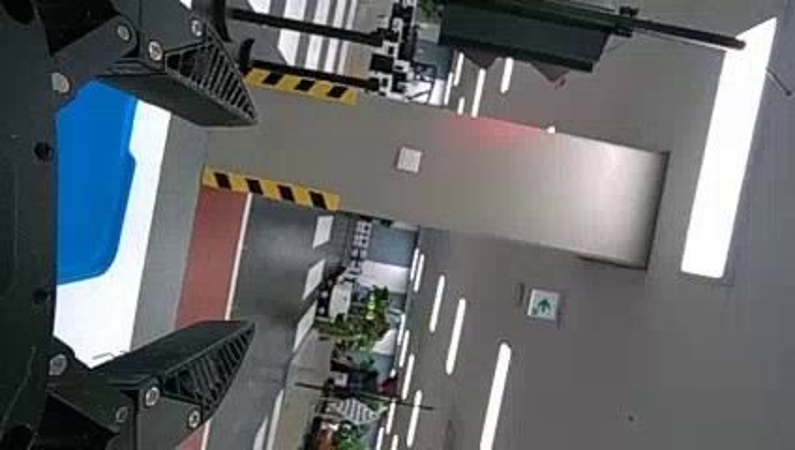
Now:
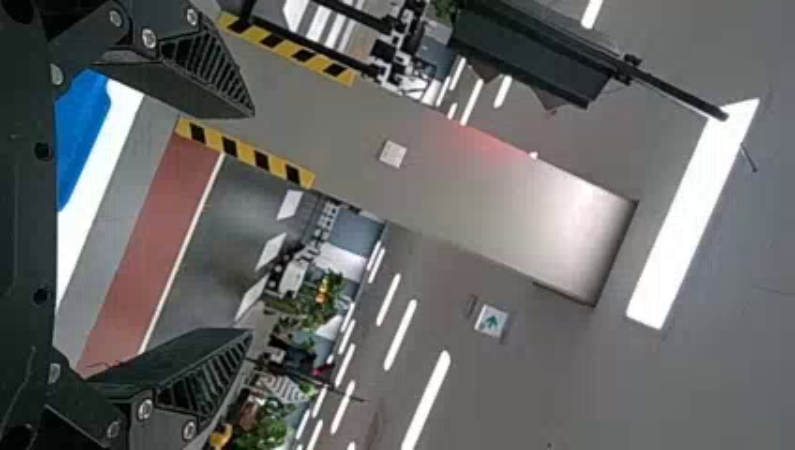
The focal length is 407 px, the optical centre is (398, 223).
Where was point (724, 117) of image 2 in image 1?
[741, 44]
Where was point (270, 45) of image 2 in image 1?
[272, 83]
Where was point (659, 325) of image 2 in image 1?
[718, 273]
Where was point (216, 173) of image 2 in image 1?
[247, 215]
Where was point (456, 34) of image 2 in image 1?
[444, 29]
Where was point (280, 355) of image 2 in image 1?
[343, 378]
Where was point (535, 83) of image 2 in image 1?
[532, 58]
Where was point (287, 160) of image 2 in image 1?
[310, 187]
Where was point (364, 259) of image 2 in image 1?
[406, 269]
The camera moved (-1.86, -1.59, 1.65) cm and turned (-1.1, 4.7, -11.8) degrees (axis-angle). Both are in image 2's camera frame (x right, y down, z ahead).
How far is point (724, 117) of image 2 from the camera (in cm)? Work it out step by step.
Same point in image 1: (741, 44)
Lens distortion: small
Corrected for the turn = (741, 44) rotated by (1.1, -4.7, 11.8) degrees = (717, 113)
Disparity in x = 717 - 724 = -7 px, too small to triangulate
Estimated depth: about 169.9 cm
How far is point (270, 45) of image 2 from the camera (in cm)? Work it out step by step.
Same point in image 1: (272, 83)
Lens distortion: small
Corrected for the turn = (272, 83) rotated by (1.1, -4.7, 11.8) degrees = (267, 43)
Disparity in x = 267 - 270 = -3 px, too small to triangulate
Estimated depth: about 224.3 cm
